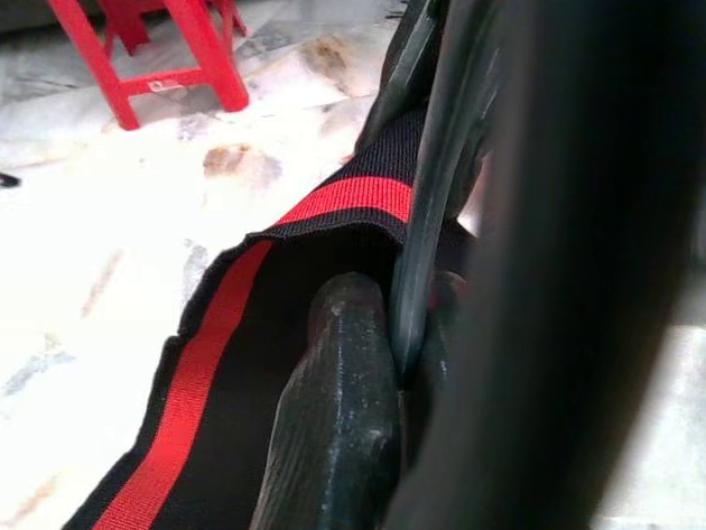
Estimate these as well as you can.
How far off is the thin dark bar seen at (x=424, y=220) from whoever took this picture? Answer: 7.2 cm.
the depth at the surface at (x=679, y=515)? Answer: 67.3 cm.
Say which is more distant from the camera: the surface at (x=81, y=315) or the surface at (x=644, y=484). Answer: The surface at (x=81, y=315).
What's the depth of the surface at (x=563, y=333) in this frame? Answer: 5.5 cm.
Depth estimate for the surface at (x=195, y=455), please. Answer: 10.1 cm.
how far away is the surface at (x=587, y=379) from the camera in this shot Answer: 5.6 cm.
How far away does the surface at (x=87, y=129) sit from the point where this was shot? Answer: 110.8 cm.
